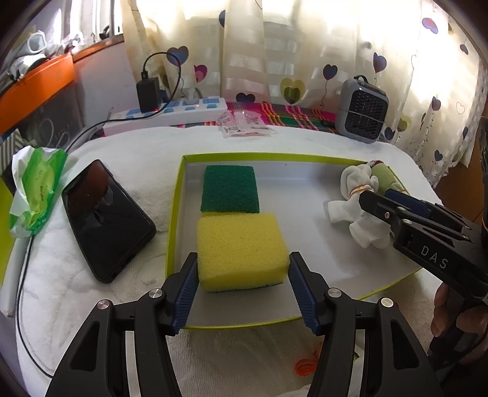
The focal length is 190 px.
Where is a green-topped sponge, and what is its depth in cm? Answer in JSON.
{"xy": [230, 189], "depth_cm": 15.4}
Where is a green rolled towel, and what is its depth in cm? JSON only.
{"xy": [386, 180], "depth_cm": 17.1}
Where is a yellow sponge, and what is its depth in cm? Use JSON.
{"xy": [241, 250], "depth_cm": 11.6}
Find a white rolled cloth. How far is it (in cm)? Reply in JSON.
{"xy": [357, 205], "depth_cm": 16.0}
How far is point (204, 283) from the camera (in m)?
0.104
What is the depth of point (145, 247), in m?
0.148
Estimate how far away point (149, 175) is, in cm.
20.0
